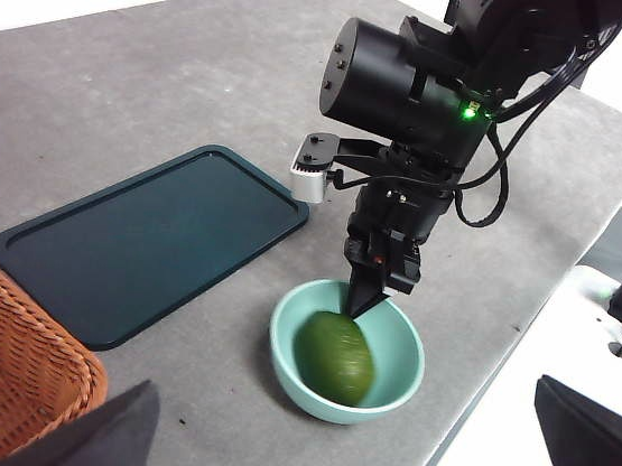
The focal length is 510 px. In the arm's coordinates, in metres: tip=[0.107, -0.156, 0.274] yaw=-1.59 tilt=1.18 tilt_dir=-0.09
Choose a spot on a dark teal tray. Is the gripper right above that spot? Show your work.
Dark teal tray: pixel (110, 262)
Going straight down, the gripper lands: below the image
Error right in the image ≈ -0.183 m
Error up in the image ≈ 0.273 m
Image right, in the arm's axes = (cos(yaw), sin(yaw)) = (cos(-1.59), sin(-1.59)) = (-0.019, -1.000)
Image up, in the arm's axes = (-sin(yaw), cos(yaw)) = (1.000, -0.019)
Move = error right × image right + error up × image up = -0.183 × (-0.019, -1.000) + 0.273 × (1.000, -0.019) = (0.276, 0.178) m
New position = tip + move = (0.107, -0.156) + (0.276, 0.178) = (0.383, 0.022) m
Distance to move = √(0.276² + 0.178²) = 0.328 m
Lined up (within 0.02 m)? 0.328 ≥ 0.02, so no
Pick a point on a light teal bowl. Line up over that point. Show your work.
Light teal bowl: pixel (391, 336)
Going straight down, the gripper lands: below the image
Error right in the image ≈ 0.067 m
Error up in the image ≈ 0.197 m
Image right, in the arm's axes = (cos(yaw), sin(yaw)) = (cos(-1.59), sin(-1.59)) = (-0.019, -1.000)
Image up, in the arm's axes = (-sin(yaw), cos(yaw)) = (1.000, -0.019)
Move = error right × image right + error up × image up = 0.067 × (-0.019, -1.000) + 0.197 × (1.000, -0.019) = (0.196, -0.071) m
New position = tip + move = (0.107, -0.156) + (0.196, -0.071) = (0.303, -0.227) m
Distance to move = √(0.196² + (-0.071)²) = 0.208 m
Lined up to begin with (within 0.02 m)? 0.208 ≥ 0.02, so no
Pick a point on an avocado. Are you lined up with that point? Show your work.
Avocado: pixel (334, 361)
Going straight down, the gripper lands: below the image
Error right in the image ≈ 0.020 m
Error up in the image ≈ 0.162 m
Image right, in the arm's axes = (cos(yaw), sin(yaw)) = (cos(-1.59), sin(-1.59)) = (-0.019, -1.000)
Image up, in the arm's axes = (-sin(yaw), cos(yaw)) = (1.000, -0.019)
Move = error right × image right + error up × image up = 0.020 × (-0.019, -1.000) + 0.162 × (1.000, -0.019) = (0.162, -0.023) m
New position = tip + move = (0.107, -0.156) + (0.162, -0.023) = (0.269, -0.179) m
Distance to move = √(0.162² + (-0.023)²) = 0.164 m
Lined up (within 0.02 m)? 0.164 ≥ 0.02, so no
